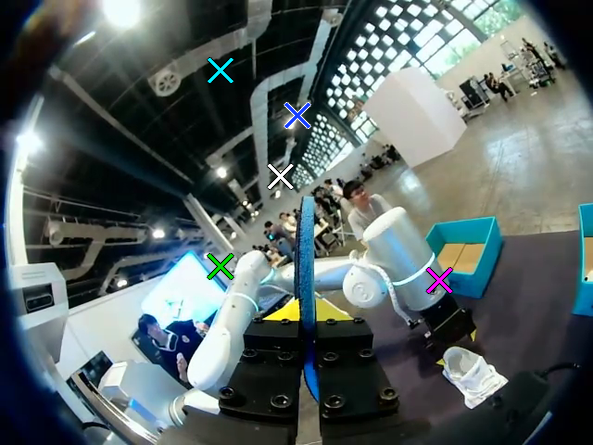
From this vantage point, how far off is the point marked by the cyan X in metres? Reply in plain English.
The point marked by the cyan X has a depth from the camera of 3.11 metres.
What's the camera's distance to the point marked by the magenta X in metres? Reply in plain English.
The point marked by the magenta X is at a depth of 0.28 metres.
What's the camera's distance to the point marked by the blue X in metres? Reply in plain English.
The camera's distance to the point marked by the blue X comes out to 6.56 metres.
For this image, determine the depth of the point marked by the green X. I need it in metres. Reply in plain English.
The camera is separated from the point marked by the green X by 5.65 metres.
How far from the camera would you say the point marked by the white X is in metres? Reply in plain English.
The point marked by the white X lies at roughly 7.48 metres from the camera.
